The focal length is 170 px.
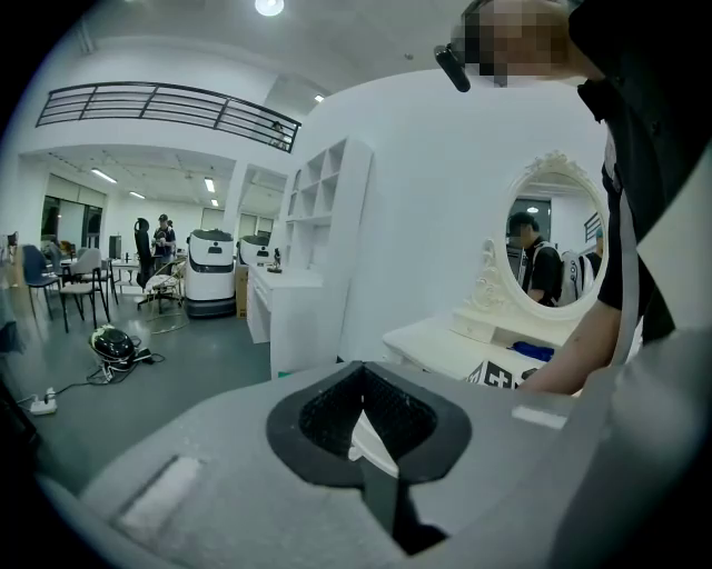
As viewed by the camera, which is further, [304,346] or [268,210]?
[268,210]

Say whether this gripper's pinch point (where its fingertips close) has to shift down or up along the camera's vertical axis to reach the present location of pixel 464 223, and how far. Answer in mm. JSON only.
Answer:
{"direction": "up", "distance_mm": 325}

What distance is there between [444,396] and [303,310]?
3.679 ft

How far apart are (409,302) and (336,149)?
132.8cm

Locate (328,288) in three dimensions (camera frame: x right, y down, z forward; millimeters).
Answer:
(-213, 67, 1200)

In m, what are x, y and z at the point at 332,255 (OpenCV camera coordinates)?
(-0.182, -0.170, 1.159)

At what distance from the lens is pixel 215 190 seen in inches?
125.99

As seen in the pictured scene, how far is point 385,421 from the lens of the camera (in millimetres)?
79

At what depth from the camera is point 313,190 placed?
1.44 m

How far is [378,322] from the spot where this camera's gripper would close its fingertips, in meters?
1.04

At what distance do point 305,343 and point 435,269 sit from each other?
39.71 inches

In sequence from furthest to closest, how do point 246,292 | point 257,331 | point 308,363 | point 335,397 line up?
point 246,292
point 257,331
point 308,363
point 335,397

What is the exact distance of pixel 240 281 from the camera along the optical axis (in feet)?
6.09

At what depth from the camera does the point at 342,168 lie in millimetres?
1063

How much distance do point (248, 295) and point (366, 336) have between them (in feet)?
4.32

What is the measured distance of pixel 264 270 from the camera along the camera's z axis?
4.427ft

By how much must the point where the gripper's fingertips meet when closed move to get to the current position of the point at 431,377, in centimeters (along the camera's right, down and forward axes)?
(3.3, 0.2, -2.7)

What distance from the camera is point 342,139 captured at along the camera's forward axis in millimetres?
1071

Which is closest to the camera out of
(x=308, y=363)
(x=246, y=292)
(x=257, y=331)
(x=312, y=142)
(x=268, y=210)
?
(x=308, y=363)

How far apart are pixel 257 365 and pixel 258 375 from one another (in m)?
0.13

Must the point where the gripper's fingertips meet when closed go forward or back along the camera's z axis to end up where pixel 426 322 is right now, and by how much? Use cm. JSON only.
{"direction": "forward", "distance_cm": 59.3}

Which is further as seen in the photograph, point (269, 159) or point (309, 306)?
point (269, 159)

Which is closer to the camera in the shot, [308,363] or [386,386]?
[386,386]

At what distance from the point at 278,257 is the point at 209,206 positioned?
4.05 metres

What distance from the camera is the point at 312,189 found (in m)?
1.43

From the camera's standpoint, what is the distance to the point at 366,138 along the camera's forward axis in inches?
49.37

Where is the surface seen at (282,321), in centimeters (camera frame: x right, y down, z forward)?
(-48.6, 27.3, 100.2)
